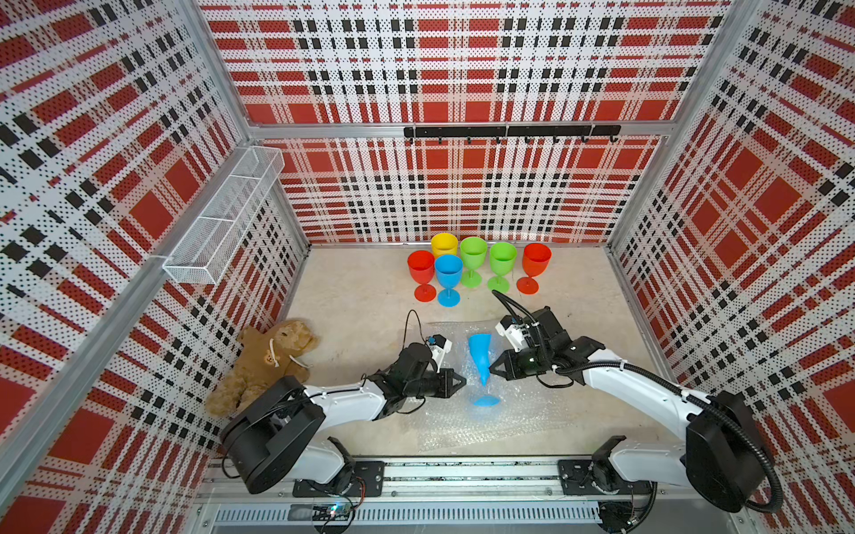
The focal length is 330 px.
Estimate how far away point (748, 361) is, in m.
0.726
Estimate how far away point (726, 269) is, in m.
0.777
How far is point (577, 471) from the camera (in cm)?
75.3
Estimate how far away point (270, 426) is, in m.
0.474
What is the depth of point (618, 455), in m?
0.622
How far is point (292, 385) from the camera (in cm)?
48.0
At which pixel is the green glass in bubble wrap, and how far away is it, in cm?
(474, 247), 102.5 cm
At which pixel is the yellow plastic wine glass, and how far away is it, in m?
(448, 243), 1.060 m
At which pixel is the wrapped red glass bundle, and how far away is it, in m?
(421, 264), 0.963 m
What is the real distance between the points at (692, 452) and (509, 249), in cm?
68.5
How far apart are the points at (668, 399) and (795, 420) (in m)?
0.401
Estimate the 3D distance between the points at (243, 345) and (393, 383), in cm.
48.0
